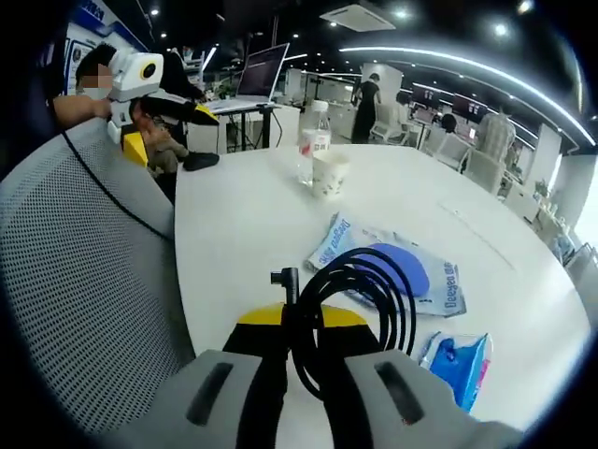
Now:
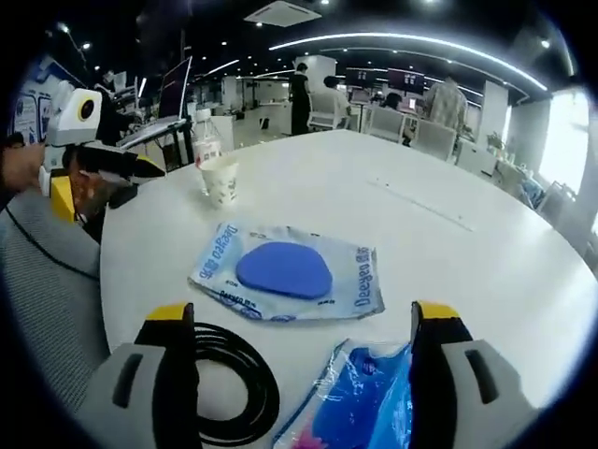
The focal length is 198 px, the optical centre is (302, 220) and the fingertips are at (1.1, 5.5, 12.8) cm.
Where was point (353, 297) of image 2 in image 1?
[443, 300]
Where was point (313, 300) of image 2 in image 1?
[416, 298]
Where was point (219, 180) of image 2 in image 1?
[332, 173]
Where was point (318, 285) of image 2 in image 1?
[419, 286]
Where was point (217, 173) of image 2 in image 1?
[332, 167]
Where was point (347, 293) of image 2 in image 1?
[439, 296]
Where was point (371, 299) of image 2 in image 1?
[457, 303]
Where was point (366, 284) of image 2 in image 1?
[453, 292]
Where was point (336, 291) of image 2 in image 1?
[432, 293]
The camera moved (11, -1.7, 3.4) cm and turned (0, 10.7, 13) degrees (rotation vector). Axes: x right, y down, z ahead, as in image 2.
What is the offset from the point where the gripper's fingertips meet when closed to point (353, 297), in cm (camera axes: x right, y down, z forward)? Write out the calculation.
Same point in image 1: (443, 300)
Lens distortion: too large to triangulate
Depth by eye: about 19.0 cm
Right of the camera: about 5.3 cm
Down from the camera: about 8.0 cm
From the fingertips = (right, down, depth) - fingertips = (5.3, 8.0, 19.0) - (1.1, 5.5, 12.8) = (4.2, 2.5, 6.2) cm
Between the fingers? no
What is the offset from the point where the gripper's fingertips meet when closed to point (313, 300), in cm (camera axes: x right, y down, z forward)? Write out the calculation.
Same point in image 1: (416, 298)
Lens distortion: too large to triangulate
Depth by eye: about 19.4 cm
Right of the camera: about 1.2 cm
Down from the camera: about 8.4 cm
From the fingertips = (right, down, depth) - fingertips = (1.2, 8.4, 19.4) - (1.1, 5.5, 12.8) = (0.1, 2.9, 6.6) cm
Between the fingers? no
